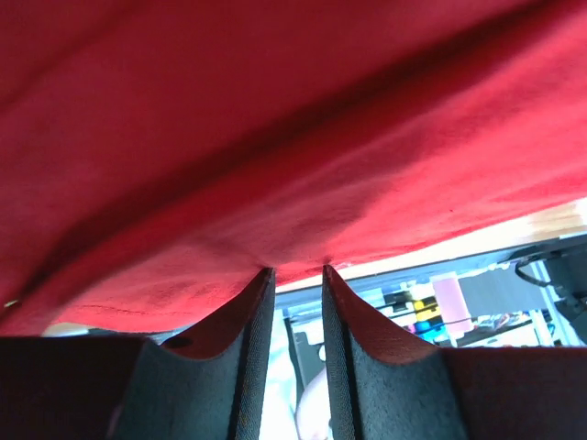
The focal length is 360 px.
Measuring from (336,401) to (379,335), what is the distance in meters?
0.03

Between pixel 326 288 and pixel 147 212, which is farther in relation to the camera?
pixel 326 288

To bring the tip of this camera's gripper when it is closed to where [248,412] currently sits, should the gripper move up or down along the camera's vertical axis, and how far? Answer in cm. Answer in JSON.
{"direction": "down", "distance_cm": 2.0}

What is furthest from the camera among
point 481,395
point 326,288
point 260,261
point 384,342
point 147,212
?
point 260,261

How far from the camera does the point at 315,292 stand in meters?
0.33

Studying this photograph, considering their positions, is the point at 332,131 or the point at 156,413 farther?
the point at 332,131

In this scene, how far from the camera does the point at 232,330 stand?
0.08 m

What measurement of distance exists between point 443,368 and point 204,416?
0.04 meters

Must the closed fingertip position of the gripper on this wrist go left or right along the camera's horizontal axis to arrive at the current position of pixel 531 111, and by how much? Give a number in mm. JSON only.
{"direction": "right", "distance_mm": 62}

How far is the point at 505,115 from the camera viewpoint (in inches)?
3.72

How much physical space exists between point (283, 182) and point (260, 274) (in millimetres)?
50

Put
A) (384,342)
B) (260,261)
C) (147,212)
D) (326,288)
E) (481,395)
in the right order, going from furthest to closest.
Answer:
(260,261)
(326,288)
(147,212)
(384,342)
(481,395)

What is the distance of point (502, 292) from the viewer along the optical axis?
271.5 centimetres

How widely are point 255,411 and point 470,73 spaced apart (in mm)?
95

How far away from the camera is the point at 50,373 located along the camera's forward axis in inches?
1.21

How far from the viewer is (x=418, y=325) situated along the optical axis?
14.086 ft

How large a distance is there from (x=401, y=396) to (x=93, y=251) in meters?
0.09

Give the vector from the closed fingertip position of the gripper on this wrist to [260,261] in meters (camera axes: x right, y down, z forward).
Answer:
(-0.015, -0.004, 0.001)

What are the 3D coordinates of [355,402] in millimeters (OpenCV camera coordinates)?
(10, 33, 65)

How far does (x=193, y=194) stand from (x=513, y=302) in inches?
122.73

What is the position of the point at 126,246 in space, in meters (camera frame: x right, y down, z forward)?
(-0.049, 0.007, 0.100)

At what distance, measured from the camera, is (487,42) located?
74 mm

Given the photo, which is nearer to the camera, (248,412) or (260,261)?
(248,412)

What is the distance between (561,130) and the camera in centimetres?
10.2

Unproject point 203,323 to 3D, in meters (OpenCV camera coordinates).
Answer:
(-0.023, 0.024, 0.086)

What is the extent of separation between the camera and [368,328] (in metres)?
0.08

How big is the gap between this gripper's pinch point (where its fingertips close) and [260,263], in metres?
0.02
